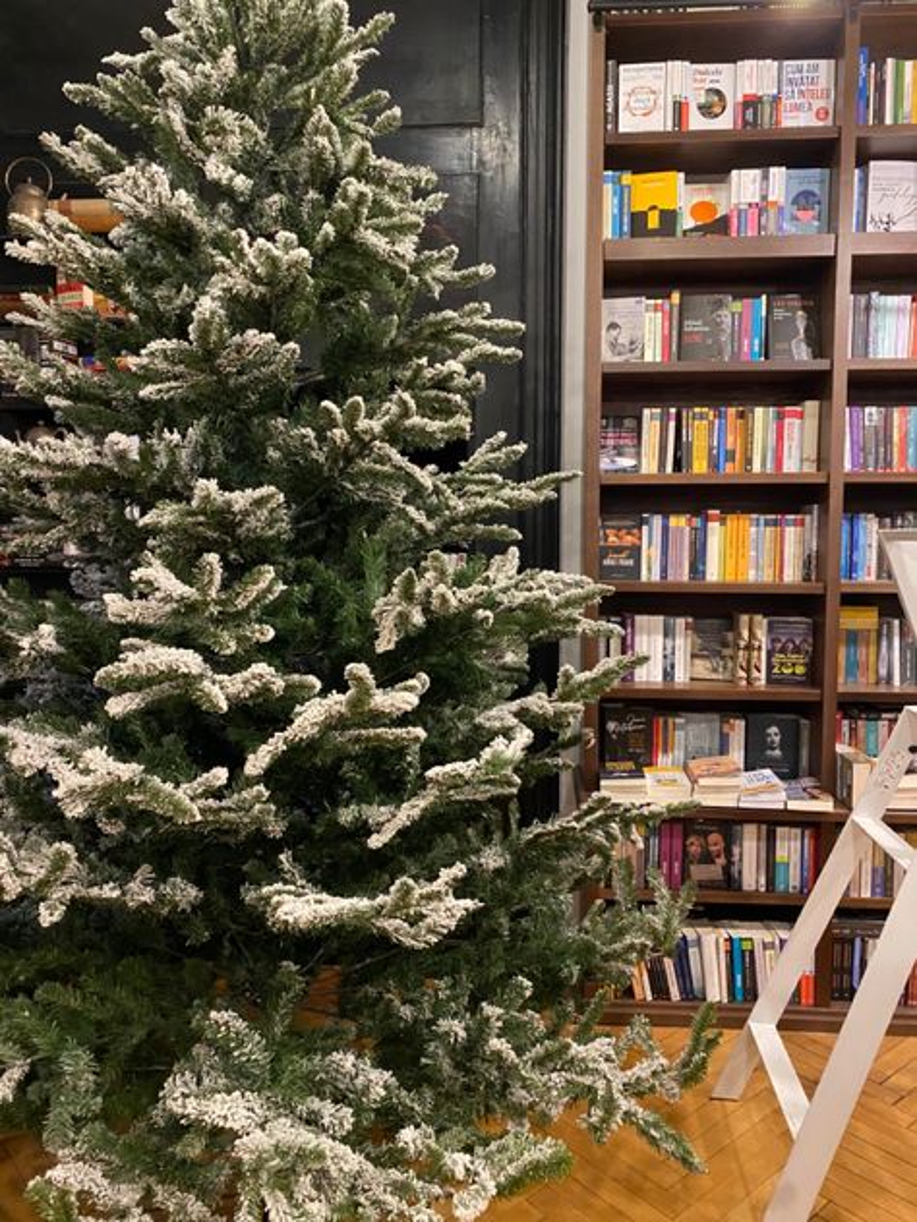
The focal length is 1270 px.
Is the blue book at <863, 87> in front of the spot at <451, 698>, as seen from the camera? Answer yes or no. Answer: no
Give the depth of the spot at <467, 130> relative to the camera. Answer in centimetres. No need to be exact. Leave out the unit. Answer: 386
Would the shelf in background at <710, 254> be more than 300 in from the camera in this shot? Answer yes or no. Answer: no
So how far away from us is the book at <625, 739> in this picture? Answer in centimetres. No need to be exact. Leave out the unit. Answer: 383
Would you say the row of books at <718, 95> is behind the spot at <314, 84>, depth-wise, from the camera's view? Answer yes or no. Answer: yes
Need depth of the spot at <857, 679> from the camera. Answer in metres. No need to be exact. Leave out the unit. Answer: 3.79
